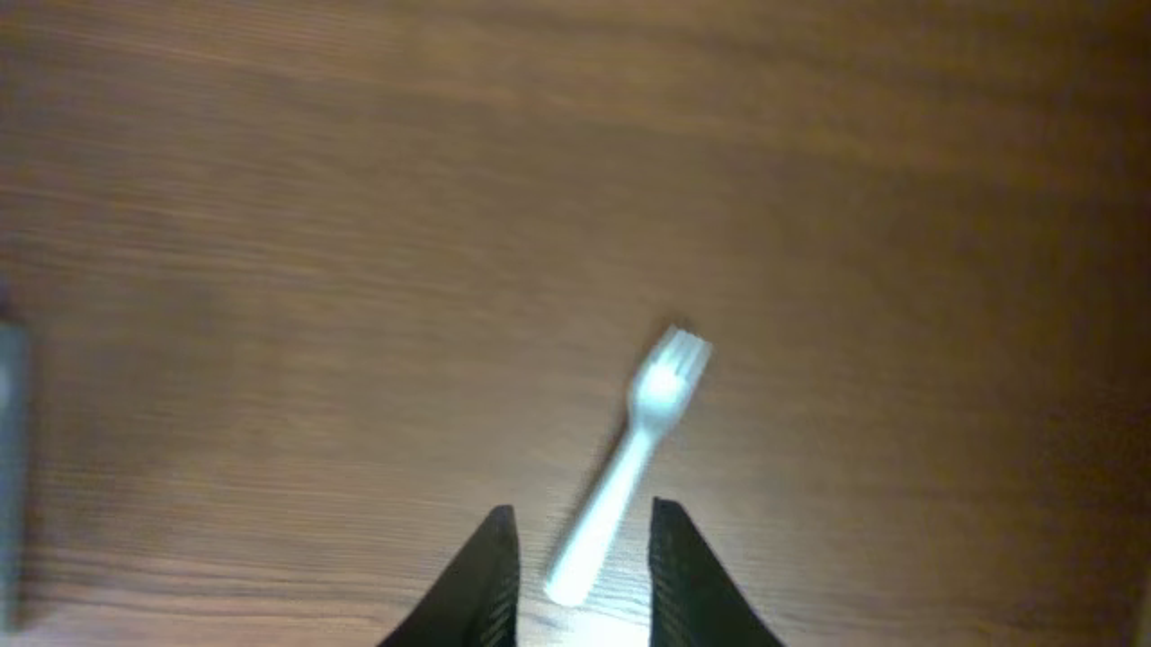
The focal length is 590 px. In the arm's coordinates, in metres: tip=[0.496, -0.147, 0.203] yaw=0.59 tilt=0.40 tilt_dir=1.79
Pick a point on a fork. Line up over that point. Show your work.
Fork: pixel (669, 374)
Going straight down, the gripper lands at: (512, 365)
Gap right in the image ≈ 0.083 m
Gap up in the image ≈ -0.005 m
Image right, in the arm's axes = (cos(yaw), sin(yaw)) = (cos(0.59), sin(0.59)) = (0.831, 0.556)
Image up, in the arm's axes = (-sin(yaw), cos(yaw)) = (-0.556, 0.831)
Move = gap right × image right + gap up × image up = 0.083 × (0.831, 0.556) + (-0.005) × (-0.556, 0.831) = (0.072, 0.042) m
Target = tip + move = (0.496, -0.147) + (0.072, 0.042) = (0.568, -0.105) m
Distance to move = √(0.072² + 0.042²) = 0.083 m
Lined up to begin with (within 0.02 m)? 0.083 ≥ 0.02, so no
